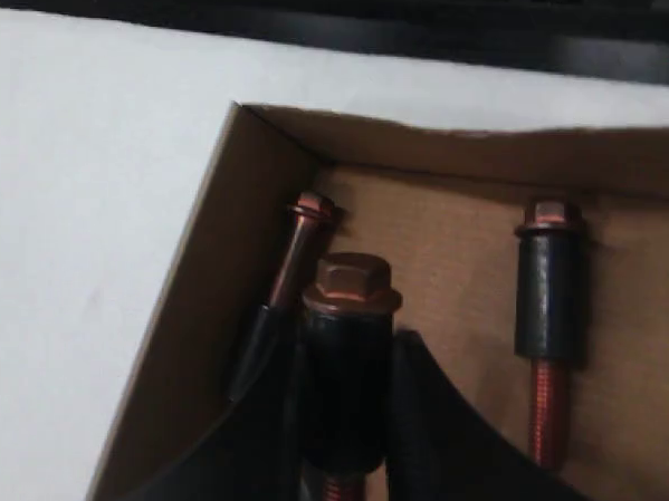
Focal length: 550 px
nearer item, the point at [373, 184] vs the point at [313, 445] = The point at [313, 445]
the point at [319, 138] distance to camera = 18.8 centimeters
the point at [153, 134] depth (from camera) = 28.1 centimeters
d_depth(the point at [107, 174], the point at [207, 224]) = 11.7 centimeters
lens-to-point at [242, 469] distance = 7.3 centimeters
